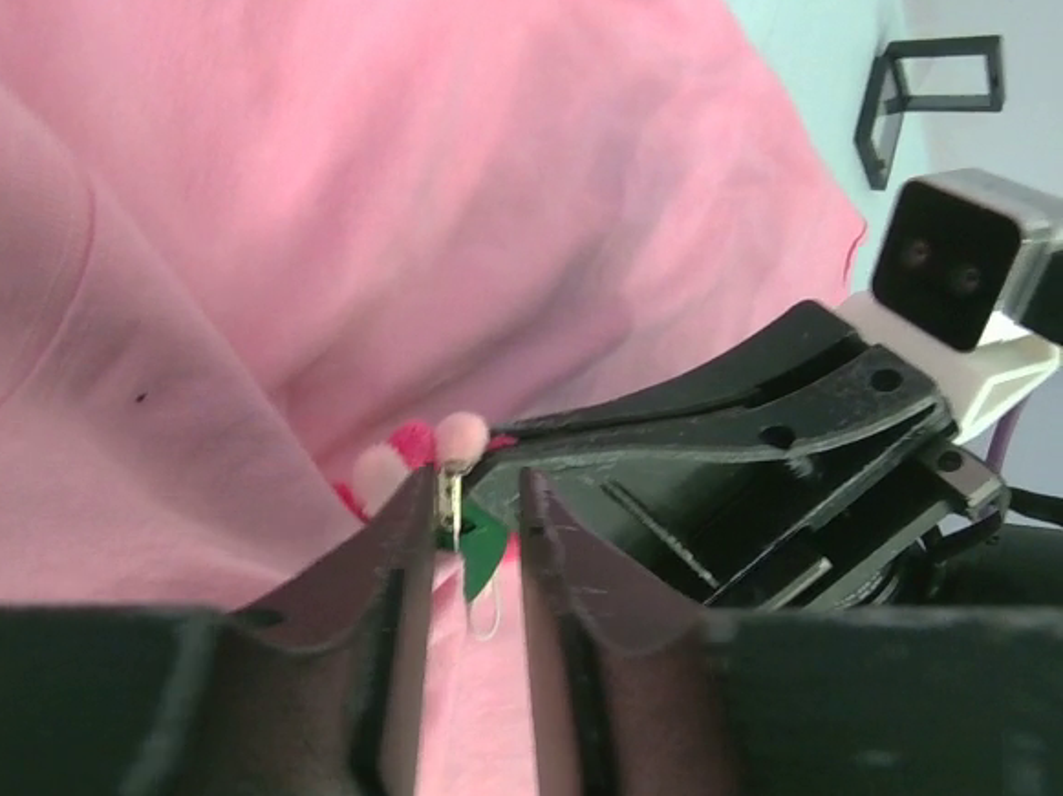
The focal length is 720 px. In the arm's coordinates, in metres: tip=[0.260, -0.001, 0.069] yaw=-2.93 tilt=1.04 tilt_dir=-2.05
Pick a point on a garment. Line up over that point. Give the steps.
Garment: pixel (240, 211)
Spot straight below the gripper: (404, 466)
Error right in the picture ~ -0.023 m
Error up in the picture ~ 0.057 m
Picture right, in the arm's axes = (cos(yaw), sin(yaw)) = (cos(-2.93), sin(-2.93)) = (-0.978, -0.210)
Picture up, in the arm's axes = (-sin(yaw), cos(yaw)) = (0.210, -0.978)
Move = error right * picture right + error up * picture up = -0.023 * (-0.978, -0.210) + 0.057 * (0.210, -0.978) = (0.034, -0.051) m
Target = tip + move = (0.260, -0.001) + (0.034, -0.051) = (0.294, -0.052) m
Distance to move = sqrt(0.034**2 + (-0.051)**2) = 0.061 m
Already lined up (within 0.02 m)? 0.061 >= 0.02, so no
